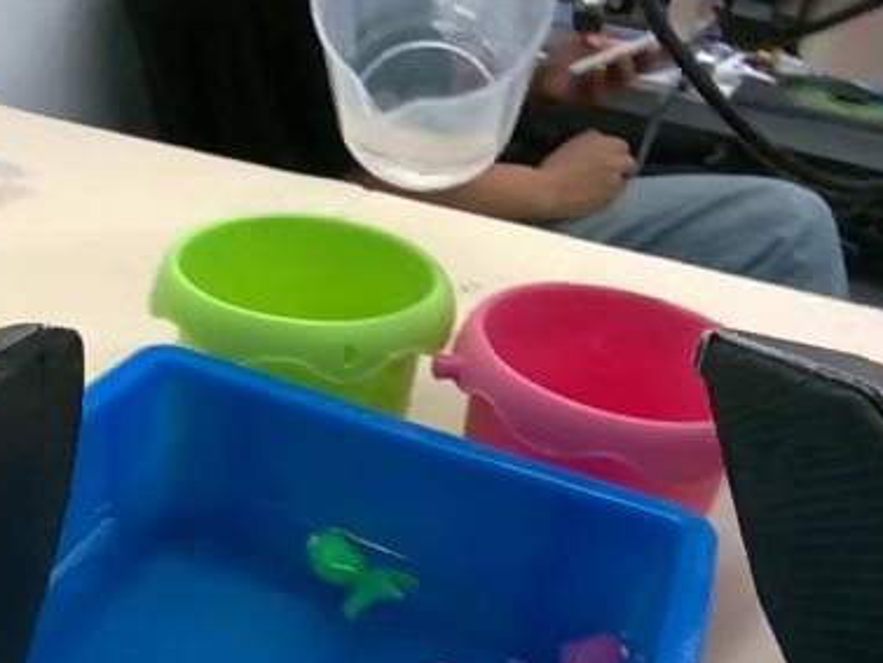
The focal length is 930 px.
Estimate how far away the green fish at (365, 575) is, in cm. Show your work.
True size: about 2.9 cm
Opposite edges: (335, 531), (382, 600)
Size in the image = sqrt((382 - 335)^2 + (600 - 531)^2) = 83 px
Distance from the camera = focal length * true size / size in the image = 930 * 2.9 / 83 = 32.5 cm
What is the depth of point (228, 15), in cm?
94.0
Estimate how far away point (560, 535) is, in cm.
28.1
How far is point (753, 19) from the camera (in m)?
0.350
